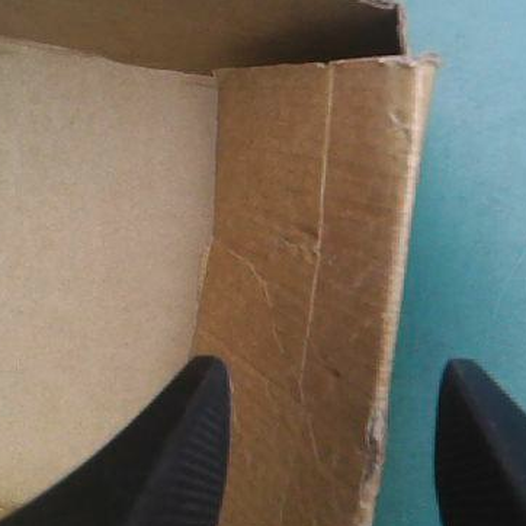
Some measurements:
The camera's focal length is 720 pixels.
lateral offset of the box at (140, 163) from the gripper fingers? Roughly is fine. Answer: 68 millimetres left
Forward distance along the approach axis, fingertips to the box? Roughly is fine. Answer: around 148 millimetres
